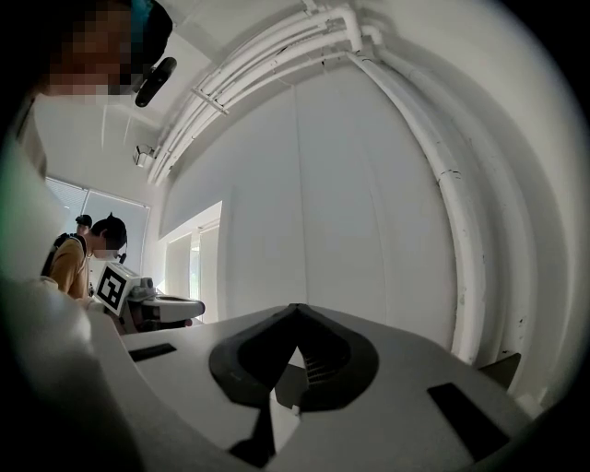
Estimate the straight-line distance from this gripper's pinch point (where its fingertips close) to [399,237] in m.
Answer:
0.439

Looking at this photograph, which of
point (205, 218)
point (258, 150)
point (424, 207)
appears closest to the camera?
point (424, 207)

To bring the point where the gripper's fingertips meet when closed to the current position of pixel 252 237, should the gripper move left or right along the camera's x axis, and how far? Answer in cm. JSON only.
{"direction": "left", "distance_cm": 22.0}

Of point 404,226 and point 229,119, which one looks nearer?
point 404,226

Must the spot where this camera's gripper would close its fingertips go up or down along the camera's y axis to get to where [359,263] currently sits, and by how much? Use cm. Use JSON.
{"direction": "down", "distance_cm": 4.2}

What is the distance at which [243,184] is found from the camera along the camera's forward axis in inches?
31.30

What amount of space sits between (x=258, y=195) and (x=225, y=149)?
0.782 metres

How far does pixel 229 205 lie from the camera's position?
81.6cm

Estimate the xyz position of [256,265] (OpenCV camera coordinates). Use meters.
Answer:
(-0.191, 0.149, 0.634)

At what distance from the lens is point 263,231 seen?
25.66 inches

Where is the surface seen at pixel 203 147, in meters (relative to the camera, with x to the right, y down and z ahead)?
(-1.235, -1.154, 1.443)

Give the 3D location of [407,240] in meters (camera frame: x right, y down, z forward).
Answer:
(0.349, 0.018, 0.374)

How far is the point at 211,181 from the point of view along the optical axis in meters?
1.037

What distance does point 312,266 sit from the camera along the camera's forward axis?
0.511 meters

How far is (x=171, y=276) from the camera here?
5.195 feet

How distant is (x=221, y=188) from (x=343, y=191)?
858 mm

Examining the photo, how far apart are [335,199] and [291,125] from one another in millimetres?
579

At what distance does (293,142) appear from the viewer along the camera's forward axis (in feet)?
2.195

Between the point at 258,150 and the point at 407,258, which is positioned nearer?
the point at 407,258

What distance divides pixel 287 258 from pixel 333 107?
0.838 metres

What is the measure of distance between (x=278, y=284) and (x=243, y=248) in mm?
277

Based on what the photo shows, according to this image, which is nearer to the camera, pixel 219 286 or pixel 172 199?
pixel 219 286

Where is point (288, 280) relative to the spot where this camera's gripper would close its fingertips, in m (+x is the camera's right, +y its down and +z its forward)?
(-0.030, 0.134, 0.439)

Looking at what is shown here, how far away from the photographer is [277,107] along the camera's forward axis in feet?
2.715

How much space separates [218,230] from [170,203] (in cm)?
158.1

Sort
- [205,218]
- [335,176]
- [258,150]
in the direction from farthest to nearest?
[205,218] > [258,150] > [335,176]

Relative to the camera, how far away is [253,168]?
0.782m
